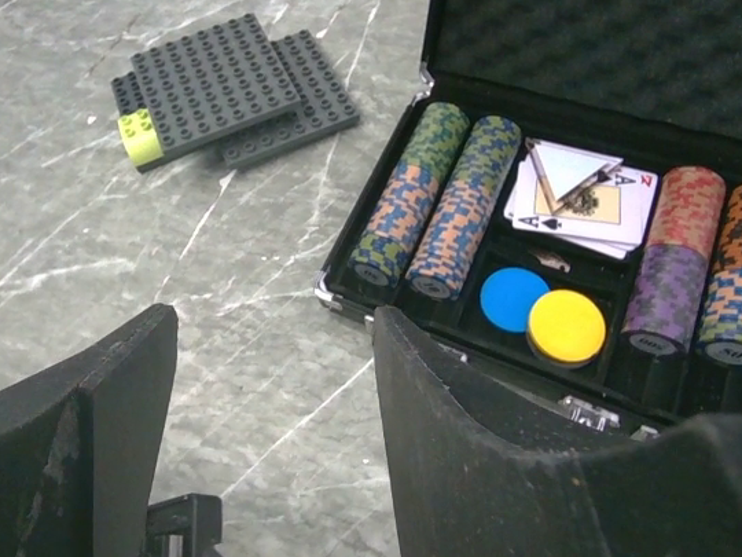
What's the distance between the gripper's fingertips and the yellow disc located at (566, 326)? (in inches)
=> 12.7 inches.
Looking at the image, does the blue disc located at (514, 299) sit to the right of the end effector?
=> Yes.
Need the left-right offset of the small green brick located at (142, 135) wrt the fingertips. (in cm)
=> Left by 13.7 centimetres.
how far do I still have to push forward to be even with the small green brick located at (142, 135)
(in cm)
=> 34.7 centimetres.
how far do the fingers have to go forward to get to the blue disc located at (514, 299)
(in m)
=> 0.165 metres.
